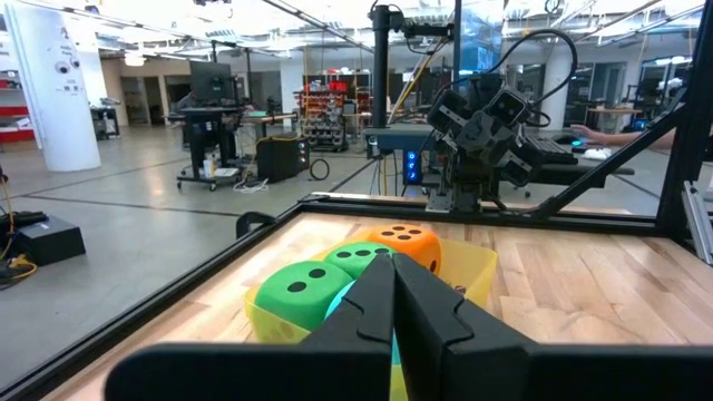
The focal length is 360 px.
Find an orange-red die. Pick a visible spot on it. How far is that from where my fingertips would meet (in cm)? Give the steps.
Where the fingertips would meet: pixel (393, 266), depth ≈ 11.0 cm
Orange-red die: pixel (409, 238), depth ≈ 44.6 cm
Ahead = object depth - fingertip depth = 44.6 - 11.0 = 33.6 cm
Right of the fingertips ≈ 5.1 cm
Down from the fingertips ≈ 2.5 cm
Distance = sqrt(ahead^2 + right^2 + down^2) = sqrt(33.6^2 + 5.1^2 + 2.5^2) = 34.1 cm
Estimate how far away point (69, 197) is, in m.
4.25
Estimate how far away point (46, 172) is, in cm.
518.7
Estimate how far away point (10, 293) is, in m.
2.24
